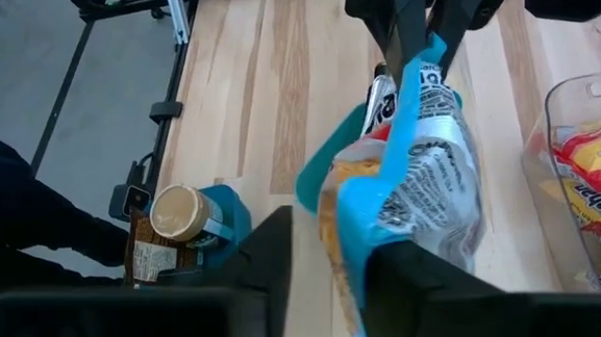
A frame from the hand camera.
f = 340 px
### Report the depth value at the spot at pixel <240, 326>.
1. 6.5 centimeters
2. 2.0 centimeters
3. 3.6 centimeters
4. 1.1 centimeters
3

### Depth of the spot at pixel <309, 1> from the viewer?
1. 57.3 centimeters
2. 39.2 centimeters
1

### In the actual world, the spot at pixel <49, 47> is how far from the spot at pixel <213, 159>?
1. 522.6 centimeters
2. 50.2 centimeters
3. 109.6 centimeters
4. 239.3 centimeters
4

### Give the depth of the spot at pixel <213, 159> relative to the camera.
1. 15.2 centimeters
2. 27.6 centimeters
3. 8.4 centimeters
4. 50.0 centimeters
4

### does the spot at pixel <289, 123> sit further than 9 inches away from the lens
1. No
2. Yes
2

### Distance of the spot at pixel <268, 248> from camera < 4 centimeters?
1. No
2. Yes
1

